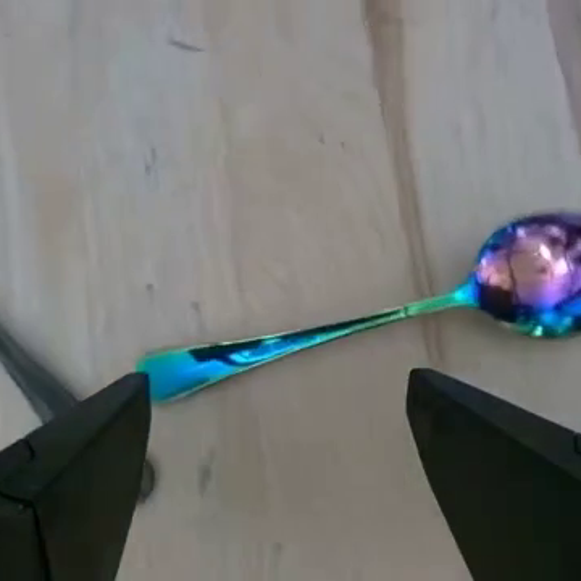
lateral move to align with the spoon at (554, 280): right 2.6 in
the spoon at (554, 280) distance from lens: 4.8 in
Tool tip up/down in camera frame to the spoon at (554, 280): up
